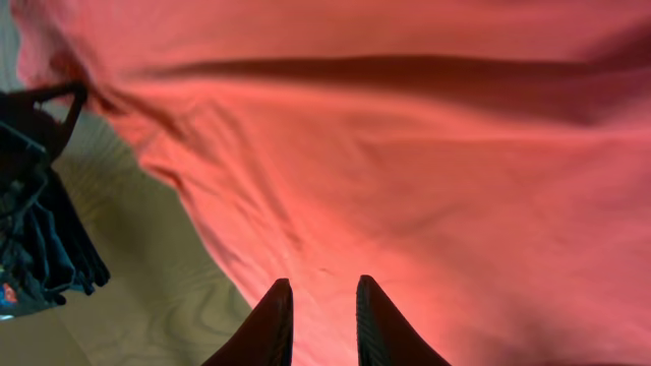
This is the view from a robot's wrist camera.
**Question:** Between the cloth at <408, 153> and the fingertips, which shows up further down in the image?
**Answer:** The fingertips

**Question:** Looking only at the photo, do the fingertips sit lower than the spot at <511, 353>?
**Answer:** No

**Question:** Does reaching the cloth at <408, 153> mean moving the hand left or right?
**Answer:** Right

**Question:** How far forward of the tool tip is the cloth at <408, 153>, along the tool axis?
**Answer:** 0.136 meters

